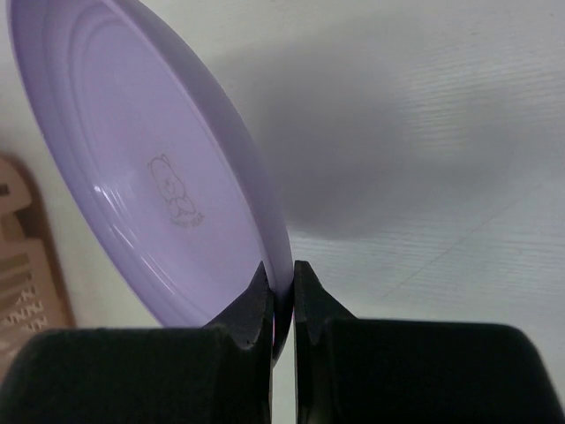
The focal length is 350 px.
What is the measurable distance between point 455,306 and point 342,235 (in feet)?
0.298

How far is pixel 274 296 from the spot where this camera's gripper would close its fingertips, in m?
0.039

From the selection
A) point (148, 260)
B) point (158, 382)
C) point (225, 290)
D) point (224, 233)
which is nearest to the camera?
point (158, 382)

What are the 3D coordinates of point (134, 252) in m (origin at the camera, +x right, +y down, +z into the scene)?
(-0.100, 0.025, 0.228)

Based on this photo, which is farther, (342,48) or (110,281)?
(110,281)

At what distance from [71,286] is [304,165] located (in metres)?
0.390

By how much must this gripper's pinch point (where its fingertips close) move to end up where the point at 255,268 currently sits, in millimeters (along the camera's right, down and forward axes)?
(-12, 2, 12)

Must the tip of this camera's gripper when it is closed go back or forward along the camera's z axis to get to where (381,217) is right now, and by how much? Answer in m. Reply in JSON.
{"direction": "forward", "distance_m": 0.095}

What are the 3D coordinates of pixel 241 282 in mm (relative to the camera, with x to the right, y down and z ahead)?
(-23, 34, 175)

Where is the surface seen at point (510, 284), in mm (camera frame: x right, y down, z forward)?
(140, 44, 216)

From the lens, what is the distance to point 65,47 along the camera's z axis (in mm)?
161

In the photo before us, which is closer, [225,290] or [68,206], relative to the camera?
[225,290]

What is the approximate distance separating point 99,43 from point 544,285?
27.0cm

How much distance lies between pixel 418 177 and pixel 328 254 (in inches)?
3.48

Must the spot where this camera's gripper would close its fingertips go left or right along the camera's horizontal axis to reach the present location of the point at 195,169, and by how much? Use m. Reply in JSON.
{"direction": "left", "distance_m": 0.039}

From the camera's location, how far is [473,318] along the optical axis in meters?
0.231

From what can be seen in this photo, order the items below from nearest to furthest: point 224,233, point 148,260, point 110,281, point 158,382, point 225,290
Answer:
point 158,382, point 224,233, point 225,290, point 148,260, point 110,281

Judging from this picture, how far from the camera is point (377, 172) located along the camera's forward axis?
23.7 cm

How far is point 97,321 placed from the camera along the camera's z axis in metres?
0.456

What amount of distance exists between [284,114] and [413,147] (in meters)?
0.095

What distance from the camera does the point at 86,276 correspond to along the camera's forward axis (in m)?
0.440

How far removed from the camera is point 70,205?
41.8 centimetres

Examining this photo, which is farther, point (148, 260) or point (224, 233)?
point (148, 260)

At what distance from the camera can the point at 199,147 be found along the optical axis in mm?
144

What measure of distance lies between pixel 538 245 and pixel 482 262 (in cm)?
3.2

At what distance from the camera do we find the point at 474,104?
7.89 inches

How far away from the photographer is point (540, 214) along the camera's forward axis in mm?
199
